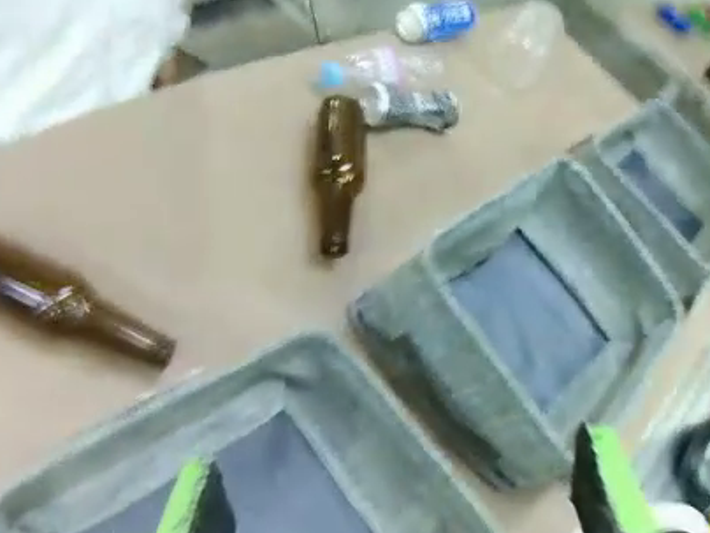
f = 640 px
Prompt: If you measured straight from pixel (246,227) to pixel (626,417) with a ruler, what would you get? Roughly is fine. Don't use digits.
Response: Three hundred seventy-seven millimetres

Prompt: Say which is more distant from the camera: pixel (67,423) or pixel (626,417).
Response: Pixel (626,417)

Prompt: How far is pixel (67,423) to pixel (120,176)? Roughly is fine. Don't use digits.
Response: Two hundred forty millimetres

Prompt: So how far away from us is pixel (262,296) in this picture? Roughly is fine. Don't use digits.
Response: Five hundred forty-three millimetres

